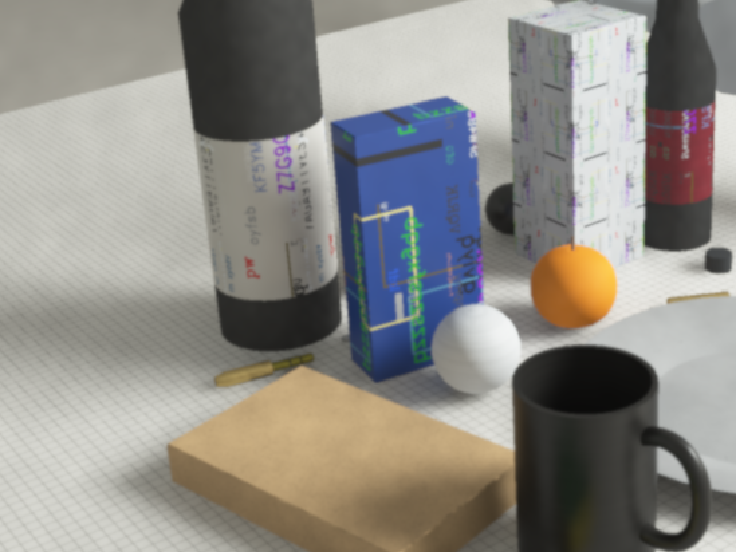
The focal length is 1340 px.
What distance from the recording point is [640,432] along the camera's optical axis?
2.129ft

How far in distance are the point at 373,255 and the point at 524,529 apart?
0.225 m

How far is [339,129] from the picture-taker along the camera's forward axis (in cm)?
82.8

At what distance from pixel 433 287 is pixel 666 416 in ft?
0.562

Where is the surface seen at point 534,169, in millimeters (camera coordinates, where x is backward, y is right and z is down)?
(-993, 124, -79)

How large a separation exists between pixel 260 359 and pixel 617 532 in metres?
0.333

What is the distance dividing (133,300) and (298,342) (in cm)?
16.0

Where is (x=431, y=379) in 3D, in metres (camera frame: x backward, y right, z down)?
(-0.883, 0.041, 0.068)

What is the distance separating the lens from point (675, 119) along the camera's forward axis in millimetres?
984

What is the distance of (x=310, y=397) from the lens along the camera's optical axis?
82.2 cm

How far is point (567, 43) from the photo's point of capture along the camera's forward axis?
36.11 inches

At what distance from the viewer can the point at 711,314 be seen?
0.902m

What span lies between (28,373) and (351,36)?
2.741 ft

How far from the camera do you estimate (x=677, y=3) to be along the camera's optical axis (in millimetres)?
960

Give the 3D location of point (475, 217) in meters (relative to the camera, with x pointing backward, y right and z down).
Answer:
(-0.869, 0.070, -0.038)

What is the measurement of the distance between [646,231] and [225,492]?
1.422 feet

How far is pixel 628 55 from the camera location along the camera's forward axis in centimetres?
94.6

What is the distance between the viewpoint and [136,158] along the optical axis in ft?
4.299
